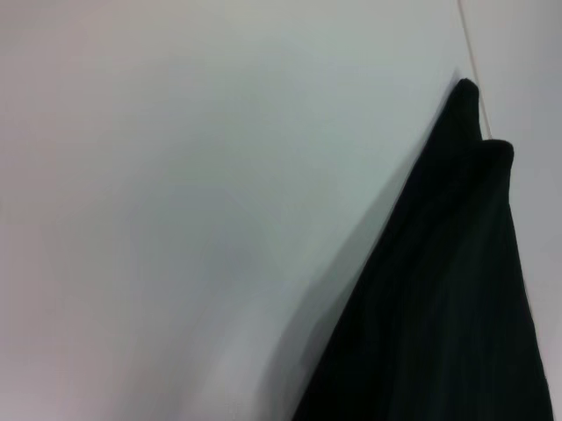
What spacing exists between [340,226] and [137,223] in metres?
0.097

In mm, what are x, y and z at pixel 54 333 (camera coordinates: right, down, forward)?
(-48, 26, 116)

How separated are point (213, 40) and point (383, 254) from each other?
4.62 inches

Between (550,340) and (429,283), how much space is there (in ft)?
1.173

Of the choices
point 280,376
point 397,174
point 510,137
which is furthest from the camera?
point 510,137

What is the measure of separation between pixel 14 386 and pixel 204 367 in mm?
55

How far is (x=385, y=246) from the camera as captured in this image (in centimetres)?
23.0

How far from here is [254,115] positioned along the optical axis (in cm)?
16.7

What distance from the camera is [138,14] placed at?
0.132 meters

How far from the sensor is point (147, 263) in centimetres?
13.6

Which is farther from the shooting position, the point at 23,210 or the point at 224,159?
the point at 224,159

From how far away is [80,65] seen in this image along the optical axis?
12.1cm

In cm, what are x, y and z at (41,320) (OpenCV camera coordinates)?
(-4.9, 2.3, 11.4)

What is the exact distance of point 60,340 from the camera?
0.385 ft

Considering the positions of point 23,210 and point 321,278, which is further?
point 321,278

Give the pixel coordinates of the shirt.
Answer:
[438, 307]

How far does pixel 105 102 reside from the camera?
12.6cm

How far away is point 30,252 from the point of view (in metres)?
0.112
